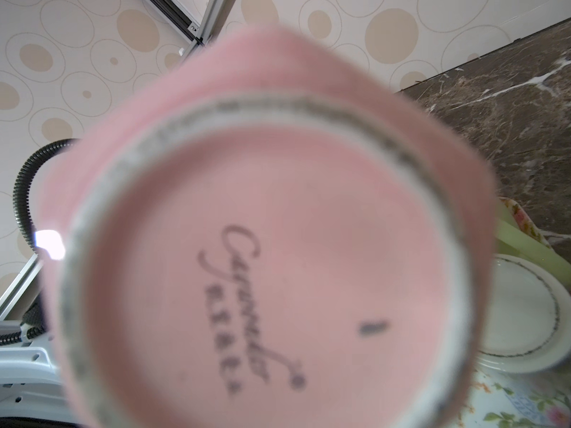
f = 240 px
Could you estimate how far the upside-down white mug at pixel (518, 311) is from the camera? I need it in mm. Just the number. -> 174
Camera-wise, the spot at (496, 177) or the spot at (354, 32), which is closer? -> spot at (496, 177)
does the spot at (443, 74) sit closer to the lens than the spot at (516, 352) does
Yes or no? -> No.
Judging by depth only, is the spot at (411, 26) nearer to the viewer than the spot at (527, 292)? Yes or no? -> No.
